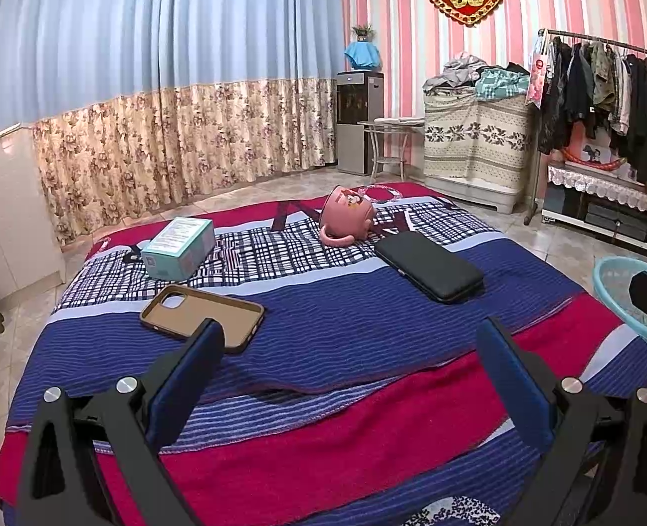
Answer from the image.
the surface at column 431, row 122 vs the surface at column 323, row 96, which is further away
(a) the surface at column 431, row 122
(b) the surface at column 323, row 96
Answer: b
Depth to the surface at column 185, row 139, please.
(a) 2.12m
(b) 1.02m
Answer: a
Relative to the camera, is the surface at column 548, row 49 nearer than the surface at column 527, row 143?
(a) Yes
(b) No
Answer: a
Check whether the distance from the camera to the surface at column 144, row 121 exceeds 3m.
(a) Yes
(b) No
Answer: b
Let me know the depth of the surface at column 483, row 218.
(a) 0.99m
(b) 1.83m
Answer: b
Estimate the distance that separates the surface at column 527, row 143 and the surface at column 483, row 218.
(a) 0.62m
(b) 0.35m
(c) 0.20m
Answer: a
